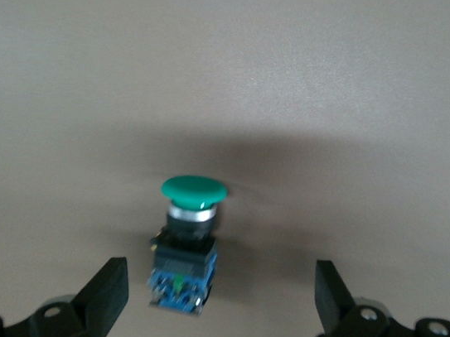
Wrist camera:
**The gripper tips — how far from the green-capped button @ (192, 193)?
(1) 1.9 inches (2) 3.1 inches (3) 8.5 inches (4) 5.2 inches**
(1) 1.9 inches

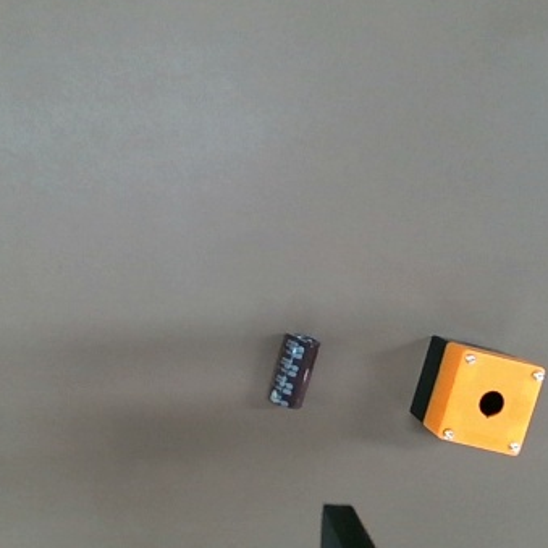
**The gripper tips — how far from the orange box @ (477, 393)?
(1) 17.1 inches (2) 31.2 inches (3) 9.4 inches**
(1) 17.1 inches

